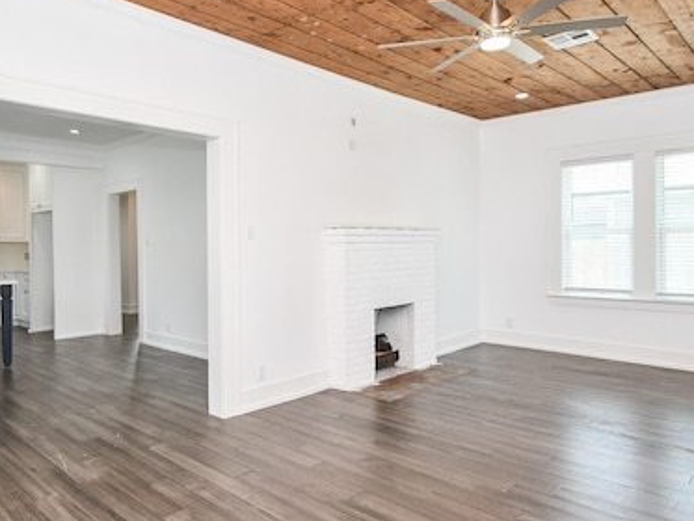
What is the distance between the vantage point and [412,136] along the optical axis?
20.0 ft

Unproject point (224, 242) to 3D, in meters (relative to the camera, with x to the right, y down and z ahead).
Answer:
(-0.95, -0.14, 4.11)

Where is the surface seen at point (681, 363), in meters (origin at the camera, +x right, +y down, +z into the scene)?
(3.43, 1.06, 5.91)

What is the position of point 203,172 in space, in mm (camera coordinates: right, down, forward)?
(-1698, -1043, 6240)

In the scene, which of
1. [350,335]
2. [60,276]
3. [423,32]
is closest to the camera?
[423,32]

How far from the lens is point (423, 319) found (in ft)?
19.2

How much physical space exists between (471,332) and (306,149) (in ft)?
11.7

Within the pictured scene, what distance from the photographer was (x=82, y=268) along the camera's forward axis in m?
7.59

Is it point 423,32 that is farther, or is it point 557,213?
point 557,213

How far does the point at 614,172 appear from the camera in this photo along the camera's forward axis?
21.0ft

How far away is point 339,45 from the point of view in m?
4.27

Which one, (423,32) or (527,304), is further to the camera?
(527,304)

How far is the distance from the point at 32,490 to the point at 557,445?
3.17 m

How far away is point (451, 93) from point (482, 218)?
2065 mm

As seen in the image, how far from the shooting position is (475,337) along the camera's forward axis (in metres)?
7.17

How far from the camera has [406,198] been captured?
6034 millimetres

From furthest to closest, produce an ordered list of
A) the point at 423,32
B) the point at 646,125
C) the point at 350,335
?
1. the point at 646,125
2. the point at 350,335
3. the point at 423,32

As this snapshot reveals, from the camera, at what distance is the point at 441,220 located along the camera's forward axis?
6.62 meters

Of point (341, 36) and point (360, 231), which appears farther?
point (360, 231)

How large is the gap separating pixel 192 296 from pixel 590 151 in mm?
4947

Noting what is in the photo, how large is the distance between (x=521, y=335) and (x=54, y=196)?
21.7ft

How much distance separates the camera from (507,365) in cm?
596

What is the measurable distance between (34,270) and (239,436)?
602cm
